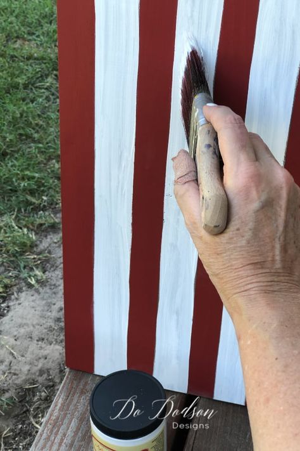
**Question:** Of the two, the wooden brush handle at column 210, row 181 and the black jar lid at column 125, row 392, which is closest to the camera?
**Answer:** The wooden brush handle

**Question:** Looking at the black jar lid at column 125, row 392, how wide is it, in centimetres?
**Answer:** About 7 centimetres

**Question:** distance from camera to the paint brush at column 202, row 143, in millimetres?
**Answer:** About 735 millimetres

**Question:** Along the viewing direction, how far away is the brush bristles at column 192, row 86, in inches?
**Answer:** About 33 inches

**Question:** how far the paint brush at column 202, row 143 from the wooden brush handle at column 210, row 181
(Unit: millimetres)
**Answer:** About 50 millimetres

